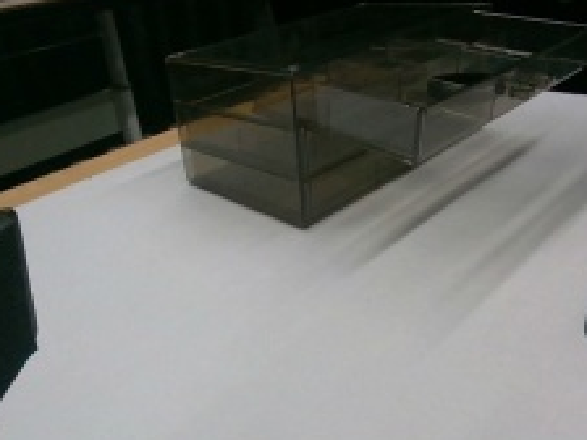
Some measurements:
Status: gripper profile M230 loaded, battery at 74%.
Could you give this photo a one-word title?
Drawers
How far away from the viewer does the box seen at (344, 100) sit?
~36.4 cm
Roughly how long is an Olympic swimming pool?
50 metres
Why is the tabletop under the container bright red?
It isn't red; it's white.
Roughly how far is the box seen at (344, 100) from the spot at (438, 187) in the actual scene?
~11.1 cm
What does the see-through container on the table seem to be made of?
It seems to be made of smoky, tinted plastic.
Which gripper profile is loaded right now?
The loaded gripper profile is M230.
